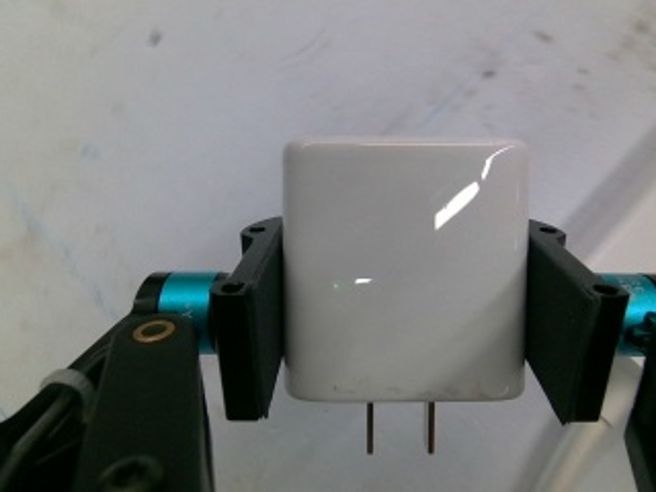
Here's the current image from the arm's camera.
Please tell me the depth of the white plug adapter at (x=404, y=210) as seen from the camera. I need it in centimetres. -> Approximately 8.8 cm.
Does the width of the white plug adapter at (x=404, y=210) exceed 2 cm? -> yes
